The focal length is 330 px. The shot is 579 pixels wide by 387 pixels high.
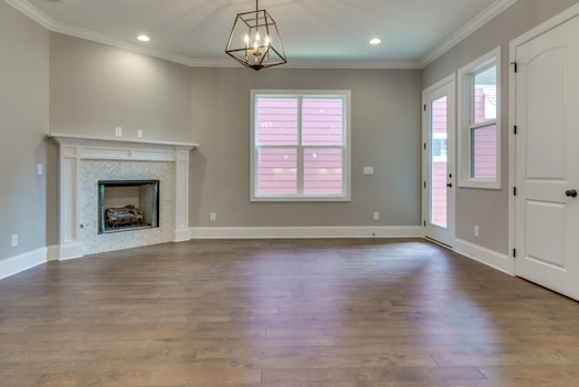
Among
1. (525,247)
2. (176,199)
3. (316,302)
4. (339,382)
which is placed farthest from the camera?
(176,199)

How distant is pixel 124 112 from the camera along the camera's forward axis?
4.61 meters

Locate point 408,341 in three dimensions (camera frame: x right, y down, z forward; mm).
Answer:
(745, 924, 2116)

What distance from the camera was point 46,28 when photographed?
3862 mm

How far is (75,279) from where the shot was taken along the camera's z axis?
3.33 metres

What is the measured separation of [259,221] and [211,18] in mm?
3082

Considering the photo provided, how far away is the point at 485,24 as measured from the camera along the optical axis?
12.4 feet

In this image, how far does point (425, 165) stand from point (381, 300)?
10.7 feet

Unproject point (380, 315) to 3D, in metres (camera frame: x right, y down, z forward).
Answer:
(0.68, 0.90, 2.49)

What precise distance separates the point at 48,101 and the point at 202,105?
6.90ft

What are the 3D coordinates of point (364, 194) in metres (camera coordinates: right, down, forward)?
(1.25, 0.00, 5.53)

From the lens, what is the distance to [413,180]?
5.54 meters

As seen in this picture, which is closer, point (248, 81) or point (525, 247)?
point (525, 247)

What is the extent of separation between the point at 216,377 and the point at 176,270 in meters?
2.12

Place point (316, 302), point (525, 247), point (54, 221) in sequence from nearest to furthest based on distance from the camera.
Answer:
point (316, 302) < point (525, 247) < point (54, 221)

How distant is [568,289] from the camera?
282cm

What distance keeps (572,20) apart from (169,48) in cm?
466

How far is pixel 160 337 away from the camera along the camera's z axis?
84.3 inches

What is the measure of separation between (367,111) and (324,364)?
4444mm

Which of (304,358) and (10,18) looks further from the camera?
(10,18)

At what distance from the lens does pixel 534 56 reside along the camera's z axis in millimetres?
3087

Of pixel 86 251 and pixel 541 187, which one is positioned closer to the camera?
pixel 541 187

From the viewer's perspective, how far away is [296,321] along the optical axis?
7.84 feet
